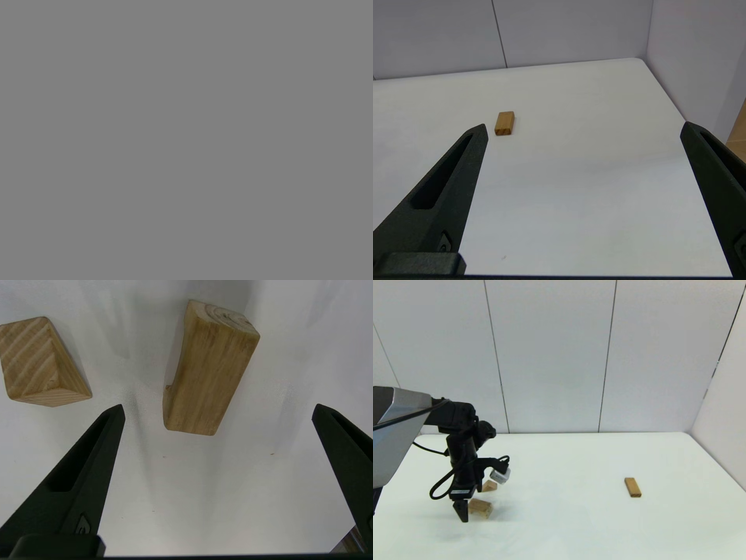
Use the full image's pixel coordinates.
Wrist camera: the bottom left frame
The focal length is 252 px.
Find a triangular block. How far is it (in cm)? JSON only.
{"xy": [38, 363], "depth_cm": 11.6}
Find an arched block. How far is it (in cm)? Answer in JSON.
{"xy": [210, 368], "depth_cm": 11.4}
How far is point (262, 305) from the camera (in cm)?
13.0
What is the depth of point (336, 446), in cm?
10.4
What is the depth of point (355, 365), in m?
0.165
